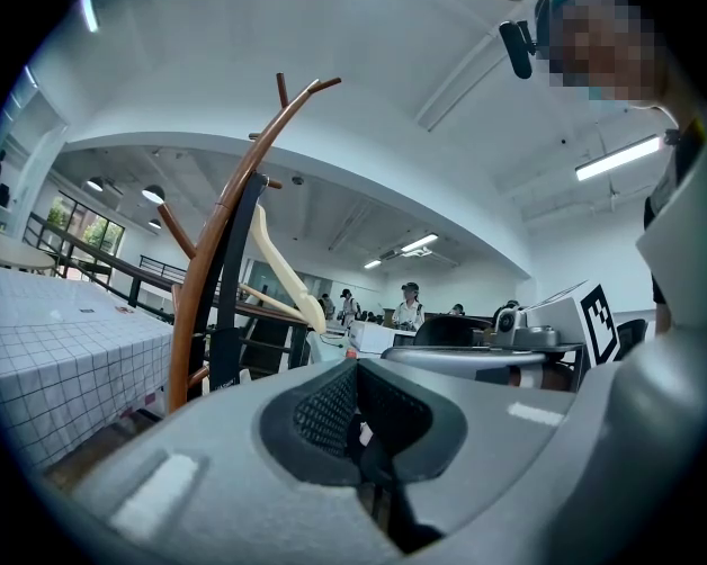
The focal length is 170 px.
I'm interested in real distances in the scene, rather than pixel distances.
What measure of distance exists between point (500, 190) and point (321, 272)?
470.1 centimetres

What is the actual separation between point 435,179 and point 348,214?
103.52 inches

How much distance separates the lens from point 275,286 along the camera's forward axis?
5607 millimetres

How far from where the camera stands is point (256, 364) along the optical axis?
3745mm

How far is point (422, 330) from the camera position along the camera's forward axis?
1.867 ft

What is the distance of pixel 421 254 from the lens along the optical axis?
4.009 m

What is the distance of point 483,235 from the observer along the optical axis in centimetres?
165.2

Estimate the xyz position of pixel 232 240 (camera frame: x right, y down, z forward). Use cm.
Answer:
(-19.0, -6.5, 22.9)

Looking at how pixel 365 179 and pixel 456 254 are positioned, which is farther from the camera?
pixel 456 254

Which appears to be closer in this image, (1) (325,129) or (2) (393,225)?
(1) (325,129)

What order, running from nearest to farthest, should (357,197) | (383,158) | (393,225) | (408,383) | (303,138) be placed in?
(408,383)
(303,138)
(383,158)
(357,197)
(393,225)

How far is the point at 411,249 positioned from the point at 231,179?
4.178 metres

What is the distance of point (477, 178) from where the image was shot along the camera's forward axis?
183.8 centimetres

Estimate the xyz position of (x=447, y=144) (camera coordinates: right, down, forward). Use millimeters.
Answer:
(1266, -1835, 1710)

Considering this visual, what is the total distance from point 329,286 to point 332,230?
169.3cm

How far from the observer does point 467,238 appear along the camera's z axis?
1.678 meters

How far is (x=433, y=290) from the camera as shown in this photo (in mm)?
4467

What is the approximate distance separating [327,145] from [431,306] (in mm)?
4372

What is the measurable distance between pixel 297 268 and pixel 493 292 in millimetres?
5028

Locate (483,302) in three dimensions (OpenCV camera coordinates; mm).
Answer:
(2758, 435, 3102)

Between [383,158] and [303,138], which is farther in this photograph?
[383,158]

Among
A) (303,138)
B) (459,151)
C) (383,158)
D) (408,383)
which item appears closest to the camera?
(408,383)

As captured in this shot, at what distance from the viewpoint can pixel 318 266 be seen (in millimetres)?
5092
